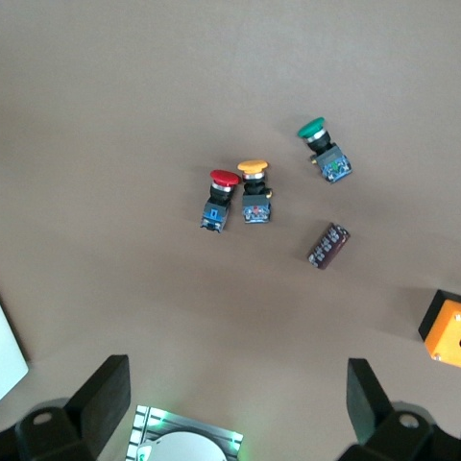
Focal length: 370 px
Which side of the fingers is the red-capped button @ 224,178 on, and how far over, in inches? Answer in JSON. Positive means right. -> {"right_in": -1.6}
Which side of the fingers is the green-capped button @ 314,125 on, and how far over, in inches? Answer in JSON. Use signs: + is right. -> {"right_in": 2.8}
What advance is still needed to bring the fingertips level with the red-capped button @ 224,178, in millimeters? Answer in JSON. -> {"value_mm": 327}
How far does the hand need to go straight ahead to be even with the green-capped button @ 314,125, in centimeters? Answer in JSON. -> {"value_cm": 30.5}
